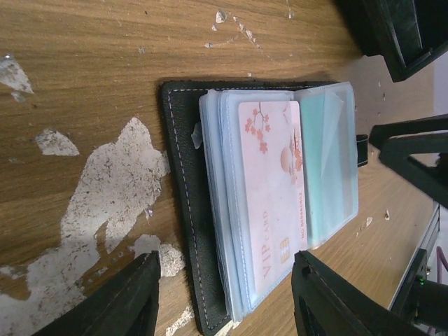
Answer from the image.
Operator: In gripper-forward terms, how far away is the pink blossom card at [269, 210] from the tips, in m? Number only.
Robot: 0.036
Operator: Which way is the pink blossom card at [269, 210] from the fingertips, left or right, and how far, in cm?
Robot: 2.1 right
